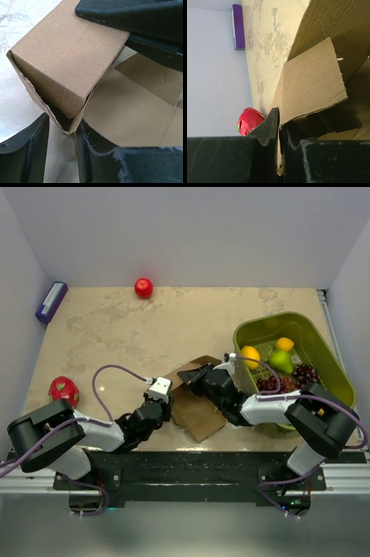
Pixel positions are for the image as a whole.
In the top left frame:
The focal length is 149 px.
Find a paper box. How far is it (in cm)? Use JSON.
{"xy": [68, 53], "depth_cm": 9.5}
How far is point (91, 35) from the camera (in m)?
0.097
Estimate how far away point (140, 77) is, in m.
0.205
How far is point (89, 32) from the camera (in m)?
0.098
